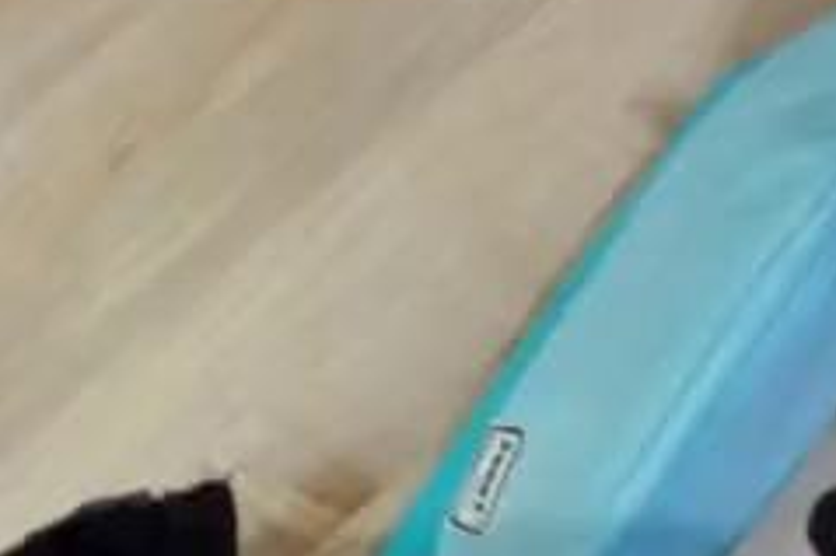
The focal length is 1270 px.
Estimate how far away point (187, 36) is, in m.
0.447
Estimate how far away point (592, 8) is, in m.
0.432
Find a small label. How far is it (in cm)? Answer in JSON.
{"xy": [501, 456], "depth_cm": 36.7}
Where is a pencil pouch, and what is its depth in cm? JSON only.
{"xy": [687, 361], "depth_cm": 32.8}
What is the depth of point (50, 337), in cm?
43.3
